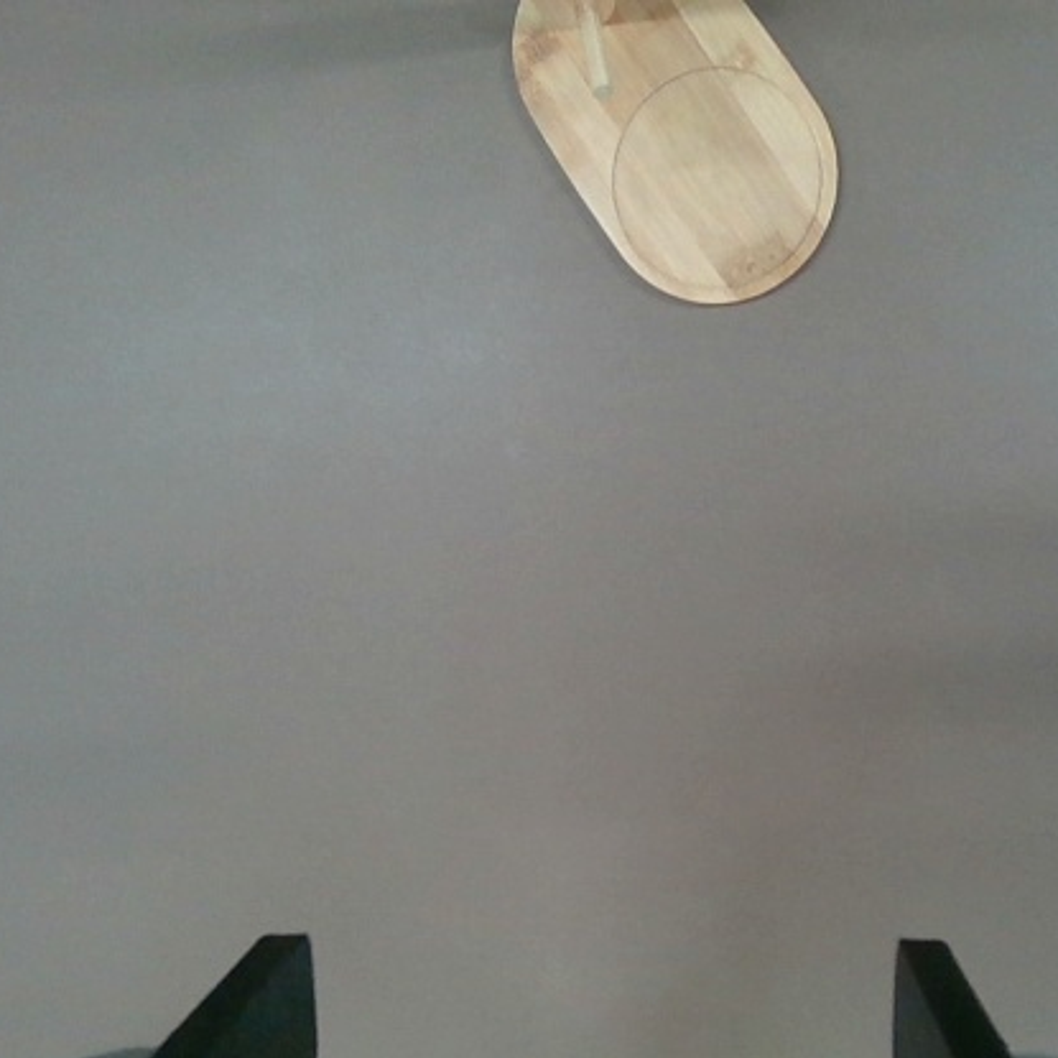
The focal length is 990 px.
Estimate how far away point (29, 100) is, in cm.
57.6
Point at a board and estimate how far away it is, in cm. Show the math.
Position in the image: (676, 115)
Opposite edges: (577, 192), (781, 57)
Size in the image = √((781 − 577)² + (192 − 57)²) = 245 px
Physical size ≈ 13.6 cm
Depth = focal length × physical size / size in the image = 990 × 13.6 / 245 = 55.0 cm
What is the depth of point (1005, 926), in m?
0.665
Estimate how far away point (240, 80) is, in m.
0.571
